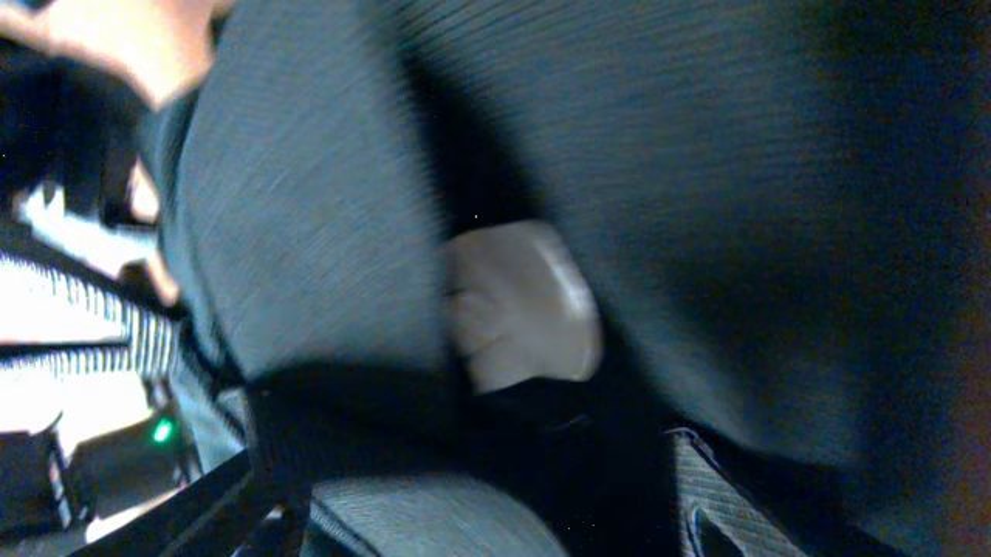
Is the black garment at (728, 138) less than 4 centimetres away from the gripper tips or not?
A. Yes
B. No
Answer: B. No
